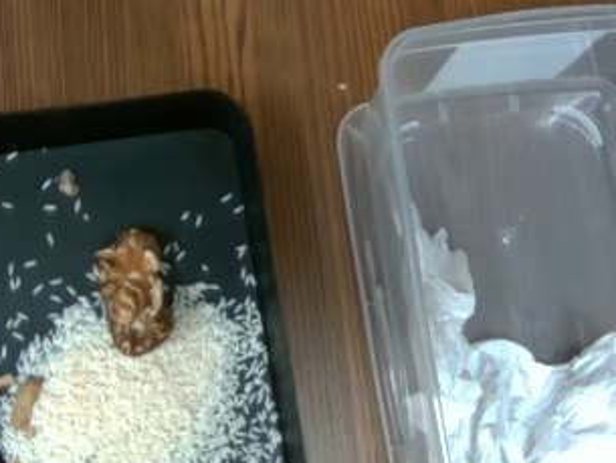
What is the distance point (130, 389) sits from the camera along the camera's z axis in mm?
368

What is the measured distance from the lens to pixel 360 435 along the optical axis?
38.5cm

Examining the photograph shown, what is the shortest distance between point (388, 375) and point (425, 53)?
0.19 meters

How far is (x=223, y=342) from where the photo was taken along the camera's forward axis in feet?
1.24

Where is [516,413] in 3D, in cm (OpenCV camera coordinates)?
(12.0, 10.5, 37.0)

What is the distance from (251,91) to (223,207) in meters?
0.07

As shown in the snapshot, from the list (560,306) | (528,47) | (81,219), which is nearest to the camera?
(528,47)

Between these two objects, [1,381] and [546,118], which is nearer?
[1,381]

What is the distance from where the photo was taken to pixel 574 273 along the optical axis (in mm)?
411

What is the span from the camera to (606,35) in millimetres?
335

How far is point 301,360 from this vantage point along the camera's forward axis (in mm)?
385

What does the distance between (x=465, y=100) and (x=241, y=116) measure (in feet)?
0.47

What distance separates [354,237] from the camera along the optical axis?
0.40 m

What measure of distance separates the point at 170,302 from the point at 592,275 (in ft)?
0.86

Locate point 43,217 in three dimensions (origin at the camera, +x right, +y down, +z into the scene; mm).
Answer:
(-148, -8, 373)

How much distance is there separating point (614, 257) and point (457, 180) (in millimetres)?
116

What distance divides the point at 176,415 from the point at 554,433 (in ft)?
0.70

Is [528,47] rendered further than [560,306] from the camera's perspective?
No

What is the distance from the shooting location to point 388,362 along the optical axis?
1.277 ft

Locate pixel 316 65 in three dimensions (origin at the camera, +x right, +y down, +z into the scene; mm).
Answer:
(5, -102, 407)

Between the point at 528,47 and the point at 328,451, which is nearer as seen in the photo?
the point at 528,47

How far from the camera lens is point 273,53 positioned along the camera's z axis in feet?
1.33

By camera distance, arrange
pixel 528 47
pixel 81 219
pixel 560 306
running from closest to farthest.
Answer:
1. pixel 528 47
2. pixel 81 219
3. pixel 560 306
